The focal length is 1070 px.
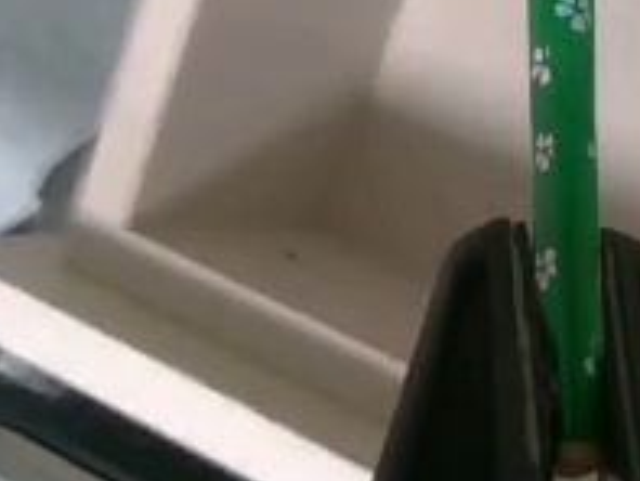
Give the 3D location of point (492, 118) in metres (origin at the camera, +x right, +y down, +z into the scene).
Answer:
(0.069, -0.048, 0.419)

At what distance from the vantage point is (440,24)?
16.74 inches

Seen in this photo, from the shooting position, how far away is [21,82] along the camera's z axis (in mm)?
947

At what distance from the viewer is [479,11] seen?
41.8 centimetres

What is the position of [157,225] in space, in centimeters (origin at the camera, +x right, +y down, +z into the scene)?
(-4.9, -0.4, 34.4)

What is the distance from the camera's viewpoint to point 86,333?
0.296 meters

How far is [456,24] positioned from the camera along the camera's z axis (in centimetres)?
42.2

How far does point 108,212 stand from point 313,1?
103 millimetres

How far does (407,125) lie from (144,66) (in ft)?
0.467

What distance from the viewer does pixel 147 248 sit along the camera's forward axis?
329 mm

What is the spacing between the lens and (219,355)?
0.311 meters

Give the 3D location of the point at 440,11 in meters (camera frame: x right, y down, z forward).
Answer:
(0.049, -0.091, 0.425)

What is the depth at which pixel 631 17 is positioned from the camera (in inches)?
15.40

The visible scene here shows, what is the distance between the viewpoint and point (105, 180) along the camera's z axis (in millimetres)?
329
